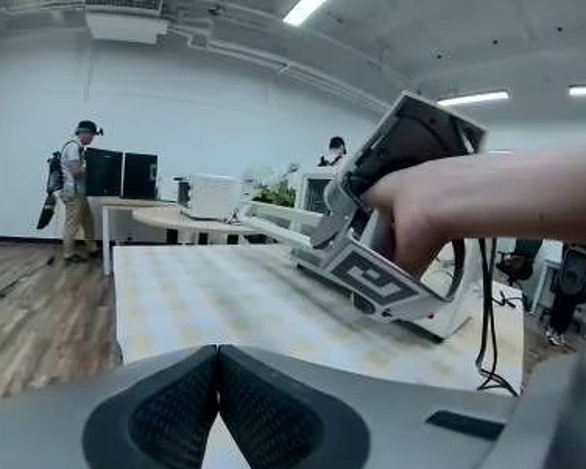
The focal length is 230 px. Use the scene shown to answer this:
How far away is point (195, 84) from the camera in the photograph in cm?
299.3

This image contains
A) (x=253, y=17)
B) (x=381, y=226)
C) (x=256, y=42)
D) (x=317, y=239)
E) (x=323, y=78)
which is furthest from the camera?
(x=323, y=78)

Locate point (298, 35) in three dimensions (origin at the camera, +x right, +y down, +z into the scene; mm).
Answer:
(303, -3271, 3300)

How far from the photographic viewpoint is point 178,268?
524 millimetres

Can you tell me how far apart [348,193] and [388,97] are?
5.90 meters

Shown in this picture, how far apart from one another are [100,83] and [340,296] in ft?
12.84

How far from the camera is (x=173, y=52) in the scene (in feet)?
8.80

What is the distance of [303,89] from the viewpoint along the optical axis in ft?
13.20

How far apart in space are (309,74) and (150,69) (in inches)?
97.51

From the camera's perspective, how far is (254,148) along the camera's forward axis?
12.271 feet

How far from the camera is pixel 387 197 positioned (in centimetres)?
17.3

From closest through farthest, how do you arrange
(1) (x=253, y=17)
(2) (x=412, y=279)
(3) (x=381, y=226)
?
(2) (x=412, y=279) → (3) (x=381, y=226) → (1) (x=253, y=17)

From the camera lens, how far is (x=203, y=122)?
318.9cm

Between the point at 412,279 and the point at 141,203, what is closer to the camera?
the point at 412,279

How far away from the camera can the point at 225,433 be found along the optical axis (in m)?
0.17

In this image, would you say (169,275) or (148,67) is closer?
(169,275)

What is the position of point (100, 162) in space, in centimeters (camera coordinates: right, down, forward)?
(-186.8, -74.5, 176.1)

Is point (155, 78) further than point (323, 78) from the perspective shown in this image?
No

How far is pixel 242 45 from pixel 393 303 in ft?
12.08

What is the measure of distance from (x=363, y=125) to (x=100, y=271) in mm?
5450

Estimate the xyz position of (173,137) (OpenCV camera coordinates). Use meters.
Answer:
(-1.682, -1.459, 2.992)

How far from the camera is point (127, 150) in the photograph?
104.17 inches

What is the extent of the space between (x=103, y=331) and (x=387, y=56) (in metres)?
6.17
